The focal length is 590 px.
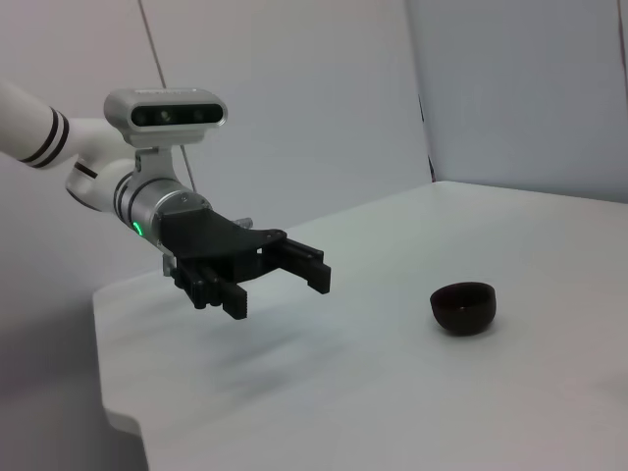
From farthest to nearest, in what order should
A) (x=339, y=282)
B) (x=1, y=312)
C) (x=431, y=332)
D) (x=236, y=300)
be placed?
(x=1, y=312) > (x=339, y=282) > (x=431, y=332) > (x=236, y=300)

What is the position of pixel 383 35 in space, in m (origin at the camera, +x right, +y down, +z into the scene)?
(0.098, -0.315, 0.934)

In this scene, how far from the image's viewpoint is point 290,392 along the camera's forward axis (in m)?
0.445

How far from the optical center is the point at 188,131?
47.3cm

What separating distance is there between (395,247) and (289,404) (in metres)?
0.336

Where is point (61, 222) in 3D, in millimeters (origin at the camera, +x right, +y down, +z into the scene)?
(-343, -19, 793)

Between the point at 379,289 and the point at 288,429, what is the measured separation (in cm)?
23.5

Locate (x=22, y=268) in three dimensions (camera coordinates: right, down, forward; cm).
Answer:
(-38.9, 4.1, 78.2)

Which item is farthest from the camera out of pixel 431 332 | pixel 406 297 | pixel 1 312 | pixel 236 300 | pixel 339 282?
pixel 1 312

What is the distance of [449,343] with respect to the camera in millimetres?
464

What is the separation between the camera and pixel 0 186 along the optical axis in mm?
757

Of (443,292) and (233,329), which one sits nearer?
(443,292)

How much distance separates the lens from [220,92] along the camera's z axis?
85.2 cm

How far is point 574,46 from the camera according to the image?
0.694m

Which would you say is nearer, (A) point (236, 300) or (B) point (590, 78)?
(A) point (236, 300)

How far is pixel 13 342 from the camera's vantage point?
79.3cm

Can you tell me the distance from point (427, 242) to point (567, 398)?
0.361 m

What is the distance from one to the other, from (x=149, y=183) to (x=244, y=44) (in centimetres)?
41.0

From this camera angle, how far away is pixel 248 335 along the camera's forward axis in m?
0.565

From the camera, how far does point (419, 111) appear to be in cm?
98.3

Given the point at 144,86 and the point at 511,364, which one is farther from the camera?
the point at 144,86

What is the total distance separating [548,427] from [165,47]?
0.686 metres

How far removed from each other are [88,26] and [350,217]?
0.445m
